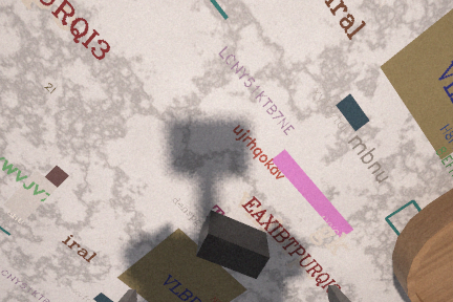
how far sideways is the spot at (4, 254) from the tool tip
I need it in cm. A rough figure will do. 21 to the left
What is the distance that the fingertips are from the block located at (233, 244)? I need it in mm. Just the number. 146
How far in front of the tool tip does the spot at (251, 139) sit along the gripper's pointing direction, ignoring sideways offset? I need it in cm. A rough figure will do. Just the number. 16
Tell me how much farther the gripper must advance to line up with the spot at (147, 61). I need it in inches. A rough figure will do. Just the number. 6
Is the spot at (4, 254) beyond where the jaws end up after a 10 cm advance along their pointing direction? yes
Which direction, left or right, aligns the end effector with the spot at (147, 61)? left
